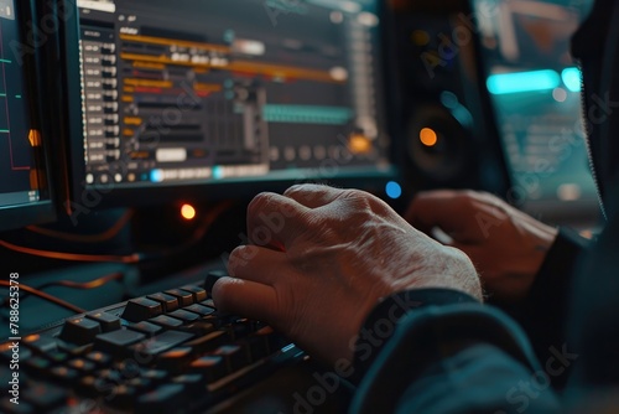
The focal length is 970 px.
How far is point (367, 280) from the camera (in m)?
0.543
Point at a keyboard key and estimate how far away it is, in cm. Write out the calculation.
Pixel: (160, 343)
Edge pixels: (133, 352), (191, 334)
Apparent size = √((191 − 133)² + (352 − 334)²) = 61 px
Physical size ≈ 3.2 cm
Distance = focal length × physical size / apparent size = 970 × 3.2 / 61 = 50.9 cm
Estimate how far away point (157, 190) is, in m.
0.710
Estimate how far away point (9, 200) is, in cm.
61.0
